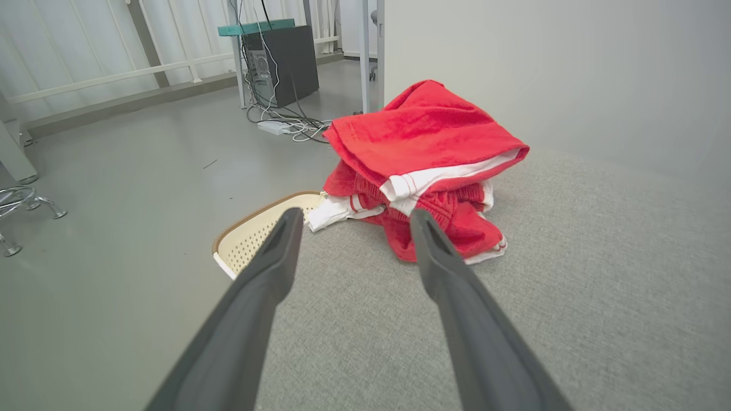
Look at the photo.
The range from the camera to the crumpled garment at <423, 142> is 0.259 m.
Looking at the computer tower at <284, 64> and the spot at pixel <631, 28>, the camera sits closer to the spot at pixel <631, 28>.
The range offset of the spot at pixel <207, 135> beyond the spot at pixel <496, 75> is 0.795 m.
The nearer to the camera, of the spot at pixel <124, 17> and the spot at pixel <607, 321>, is the spot at pixel <607, 321>.
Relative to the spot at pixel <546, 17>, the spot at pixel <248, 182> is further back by 0.490 m.
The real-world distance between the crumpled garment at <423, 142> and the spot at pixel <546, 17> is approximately 0.549 m.
